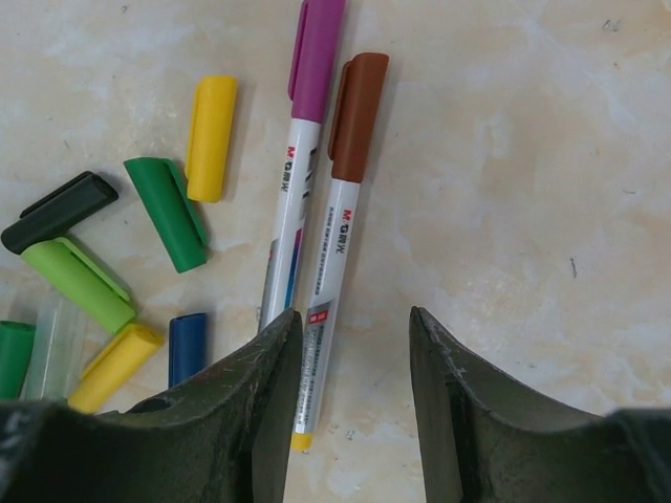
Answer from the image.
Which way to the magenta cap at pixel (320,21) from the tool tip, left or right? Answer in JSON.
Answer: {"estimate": "left"}
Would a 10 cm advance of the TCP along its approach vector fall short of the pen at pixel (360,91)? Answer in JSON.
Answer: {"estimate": false}
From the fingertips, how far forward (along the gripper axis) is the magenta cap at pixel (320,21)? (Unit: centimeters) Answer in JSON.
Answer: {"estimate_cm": 6.9}
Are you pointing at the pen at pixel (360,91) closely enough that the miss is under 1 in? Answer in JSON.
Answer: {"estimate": false}
